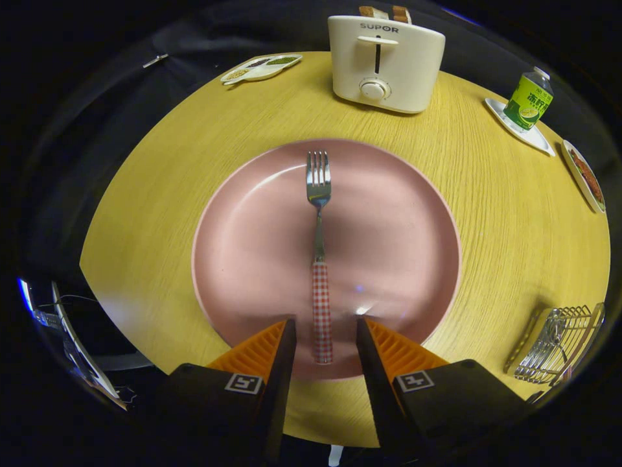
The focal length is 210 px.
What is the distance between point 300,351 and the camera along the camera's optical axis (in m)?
0.13

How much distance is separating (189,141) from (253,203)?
0.20 metres

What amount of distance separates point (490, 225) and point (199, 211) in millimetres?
293

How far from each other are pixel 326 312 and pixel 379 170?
13.7cm

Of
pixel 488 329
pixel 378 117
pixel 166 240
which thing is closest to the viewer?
pixel 488 329

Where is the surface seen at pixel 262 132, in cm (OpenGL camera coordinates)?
(-6.2, 14.1, -22.8)

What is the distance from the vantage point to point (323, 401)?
0.12 metres

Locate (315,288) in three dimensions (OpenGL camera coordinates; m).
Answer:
(0.003, -0.045, -0.147)

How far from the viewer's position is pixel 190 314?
16.4 cm

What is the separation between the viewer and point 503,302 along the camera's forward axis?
0.12 m

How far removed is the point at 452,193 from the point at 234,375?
22.6cm

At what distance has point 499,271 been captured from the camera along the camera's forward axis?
0.14 metres

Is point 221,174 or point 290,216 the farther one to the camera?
point 221,174

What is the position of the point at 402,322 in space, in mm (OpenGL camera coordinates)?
(64, -73, -128)

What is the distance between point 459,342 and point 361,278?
4.40 inches

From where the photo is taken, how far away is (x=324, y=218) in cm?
16.7

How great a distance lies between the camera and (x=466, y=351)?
0.12 m

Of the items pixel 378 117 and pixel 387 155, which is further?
pixel 378 117

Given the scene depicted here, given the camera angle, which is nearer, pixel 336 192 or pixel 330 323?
pixel 330 323

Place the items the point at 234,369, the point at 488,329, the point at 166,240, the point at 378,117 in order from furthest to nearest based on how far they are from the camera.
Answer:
the point at 378,117 → the point at 166,240 → the point at 488,329 → the point at 234,369

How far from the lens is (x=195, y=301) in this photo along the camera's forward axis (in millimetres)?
168

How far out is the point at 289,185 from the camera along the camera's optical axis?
0.18 metres

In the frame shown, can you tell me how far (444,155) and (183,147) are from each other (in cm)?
34.2
